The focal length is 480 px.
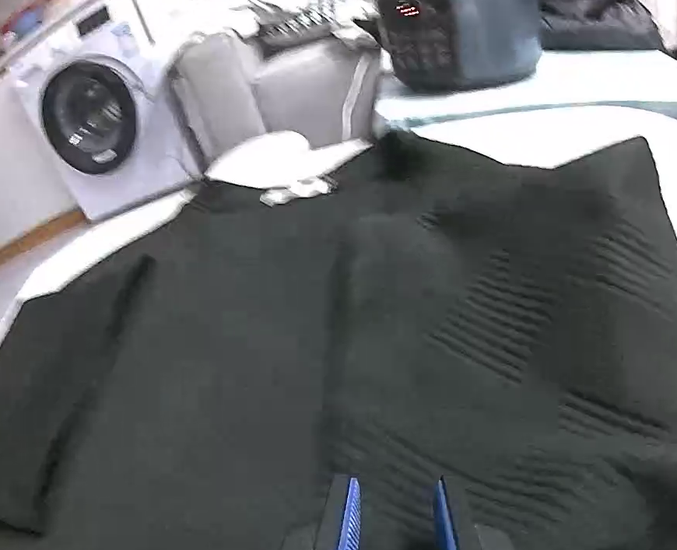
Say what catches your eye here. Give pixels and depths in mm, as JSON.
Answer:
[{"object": "garment", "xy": [216, 422], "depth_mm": 218}]

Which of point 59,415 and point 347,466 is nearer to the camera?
point 347,466

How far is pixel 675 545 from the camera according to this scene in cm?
9.5

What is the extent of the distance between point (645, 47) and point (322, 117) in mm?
908

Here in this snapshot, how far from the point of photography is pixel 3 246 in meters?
2.225

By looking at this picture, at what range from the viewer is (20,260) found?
7.171ft

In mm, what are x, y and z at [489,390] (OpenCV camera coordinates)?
(59, 44, 175)

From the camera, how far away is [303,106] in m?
1.372

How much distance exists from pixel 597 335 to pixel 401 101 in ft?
2.117

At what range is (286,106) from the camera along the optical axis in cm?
137.8

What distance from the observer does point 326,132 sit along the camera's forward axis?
1421 millimetres

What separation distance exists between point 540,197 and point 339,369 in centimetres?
13.2

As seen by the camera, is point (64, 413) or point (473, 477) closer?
point (473, 477)

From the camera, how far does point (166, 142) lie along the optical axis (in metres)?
1.700

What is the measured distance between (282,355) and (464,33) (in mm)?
607

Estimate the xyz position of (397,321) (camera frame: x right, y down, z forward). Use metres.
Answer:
(0.027, 0.021, 0.218)

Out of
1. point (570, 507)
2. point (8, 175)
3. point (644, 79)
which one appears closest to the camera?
point (570, 507)

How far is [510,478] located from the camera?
137 millimetres
